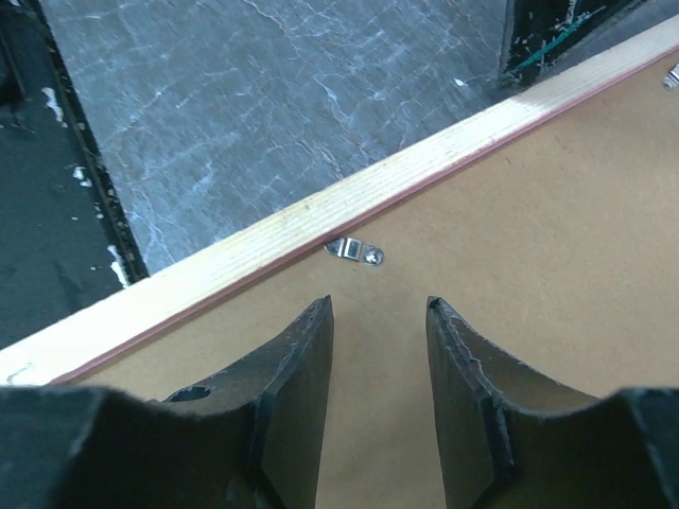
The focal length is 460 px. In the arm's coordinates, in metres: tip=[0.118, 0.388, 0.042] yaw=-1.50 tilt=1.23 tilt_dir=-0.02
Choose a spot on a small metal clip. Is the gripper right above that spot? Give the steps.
Small metal clip: at (347, 248)
Spot straight below the gripper: (365, 319)
Gap right in the image ~ -0.008 m
Gap up in the image ~ 0.027 m
Image right, in the arm's axes = (cos(yaw), sin(yaw)) = (cos(-1.50), sin(-1.50)) = (0.071, -0.997)
Image up, in the arm's axes = (-sin(yaw), cos(yaw)) = (0.997, 0.071)
Move = gap right * image right + gap up * image up = -0.008 * (0.071, -0.997) + 0.027 * (0.997, 0.071) = (0.026, 0.010) m
Target = tip + move = (0.118, 0.388) + (0.026, 0.010) = (0.144, 0.398) m
Distance to move = sqrt(0.026**2 + 0.010**2) = 0.028 m
Lined up (within 0.02 m)? 0.028 >= 0.02, so no
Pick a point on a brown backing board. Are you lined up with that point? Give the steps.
Brown backing board: at (625, 244)
Spot straight below the gripper: (365, 319)
Gap right in the image ~ 0.120 m
Gap up in the image ~ 0.040 m
Image right, in the arm's axes = (cos(yaw), sin(yaw)) = (cos(-1.50), sin(-1.50)) = (0.071, -0.997)
Image up, in the arm's axes = (-sin(yaw), cos(yaw)) = (0.997, 0.071)
Move = gap right * image right + gap up * image up = 0.120 * (0.071, -0.997) + 0.040 * (0.997, 0.071) = (0.048, -0.117) m
Target = tip + move = (0.118, 0.388) + (0.048, -0.117) = (0.166, 0.271) m
Distance to move = sqrt(0.048**2 + (-0.117)**2) = 0.126 m
Lined up (within 0.02 m)? 0.126 >= 0.02, so no
